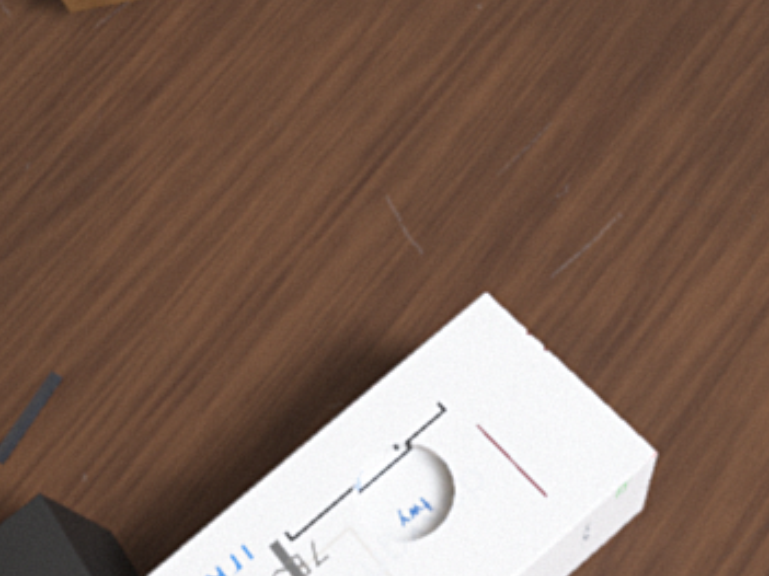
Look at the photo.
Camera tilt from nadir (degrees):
30
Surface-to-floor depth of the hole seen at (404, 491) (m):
0.004
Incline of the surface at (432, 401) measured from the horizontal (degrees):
0
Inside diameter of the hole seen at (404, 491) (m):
0.019
